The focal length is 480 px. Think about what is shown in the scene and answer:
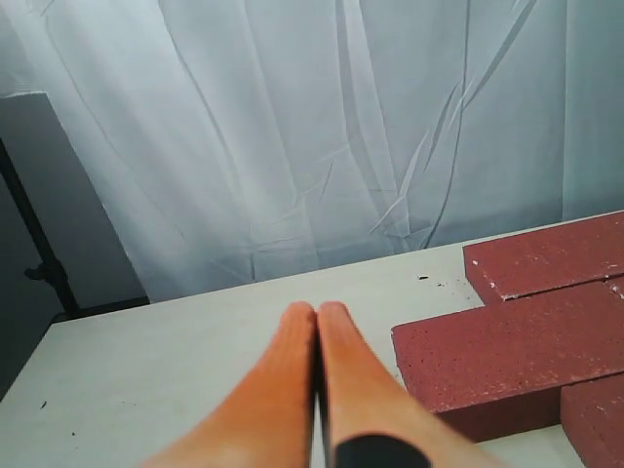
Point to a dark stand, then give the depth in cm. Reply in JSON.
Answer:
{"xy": [53, 271], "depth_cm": 76.3}

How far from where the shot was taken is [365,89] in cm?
70.1

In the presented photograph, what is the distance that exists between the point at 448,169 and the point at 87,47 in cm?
55.6

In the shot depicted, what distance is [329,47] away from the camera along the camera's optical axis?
0.67 m

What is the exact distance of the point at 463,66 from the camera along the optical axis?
702mm

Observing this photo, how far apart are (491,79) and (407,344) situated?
42.9cm

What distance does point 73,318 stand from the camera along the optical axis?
2.574 ft

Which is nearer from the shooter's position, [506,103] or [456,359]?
[456,359]

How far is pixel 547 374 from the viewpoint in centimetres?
43.7

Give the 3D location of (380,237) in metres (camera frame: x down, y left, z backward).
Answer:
(0.042, -0.119, -0.809)

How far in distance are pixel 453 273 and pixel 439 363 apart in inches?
9.13

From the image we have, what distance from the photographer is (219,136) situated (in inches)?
28.05

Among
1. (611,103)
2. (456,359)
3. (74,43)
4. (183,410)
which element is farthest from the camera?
(611,103)

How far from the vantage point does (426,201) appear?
79.0 cm

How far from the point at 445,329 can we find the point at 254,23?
0.46 metres

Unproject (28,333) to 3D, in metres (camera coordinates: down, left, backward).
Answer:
(0.206, 0.478, -0.823)

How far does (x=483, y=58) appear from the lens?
69.9cm

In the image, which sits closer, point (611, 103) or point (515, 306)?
point (515, 306)
